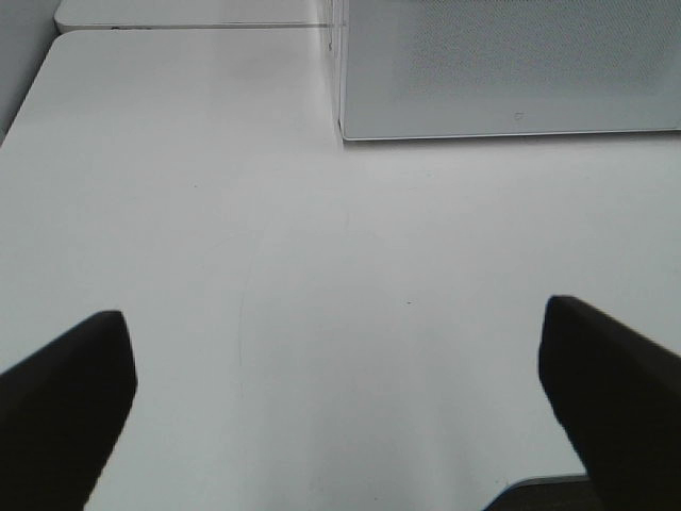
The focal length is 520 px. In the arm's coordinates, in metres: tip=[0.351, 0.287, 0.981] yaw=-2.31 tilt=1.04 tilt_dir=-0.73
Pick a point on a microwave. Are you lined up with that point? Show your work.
Microwave: at (427, 68)
Going straight down, the gripper lands: below the picture
Error right in the picture ~ 0.084 m
Error up in the picture ~ 0.370 m
Picture right, in the arm's axes = (cos(yaw), sin(yaw)) = (cos(-2.31), sin(-2.31)) = (-0.674, -0.739)
Picture up, in the arm's axes = (-sin(yaw), cos(yaw)) = (0.739, -0.674)
Move = error right * picture right + error up * picture up = 0.084 * (-0.674, -0.739) + 0.370 * (0.739, -0.674) = (0.217, -0.311) m
Goal = tip + move = (0.351, 0.287) + (0.217, -0.311) = (0.568, -0.024) m
Length of the move = sqrt(0.217**2 + (-0.311)**2) = 0.379 m
Lined up (within 0.02 m)? 0.379 >= 0.02, so no
